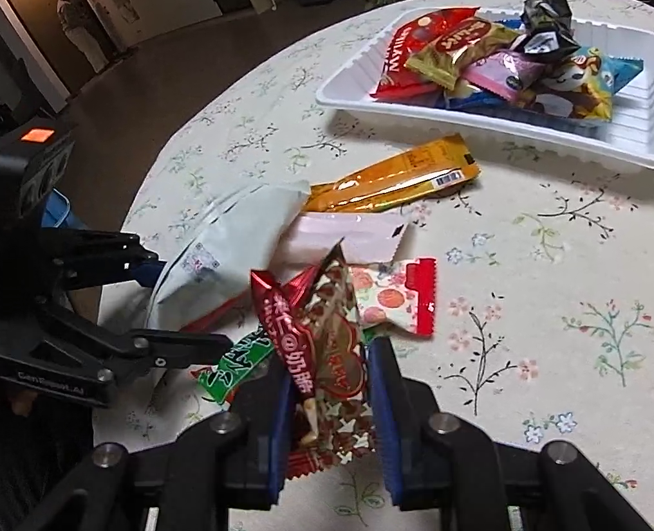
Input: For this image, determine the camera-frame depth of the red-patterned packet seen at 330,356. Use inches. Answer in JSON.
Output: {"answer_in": 4.6}
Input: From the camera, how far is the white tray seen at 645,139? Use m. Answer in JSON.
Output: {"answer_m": 0.196}
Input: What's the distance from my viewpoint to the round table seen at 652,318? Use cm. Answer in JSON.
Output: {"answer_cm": 14.1}
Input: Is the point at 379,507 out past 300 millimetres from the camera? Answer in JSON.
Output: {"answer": false}
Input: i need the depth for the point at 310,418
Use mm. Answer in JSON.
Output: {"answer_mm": 105}
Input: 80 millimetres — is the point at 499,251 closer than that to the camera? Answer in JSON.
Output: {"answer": false}
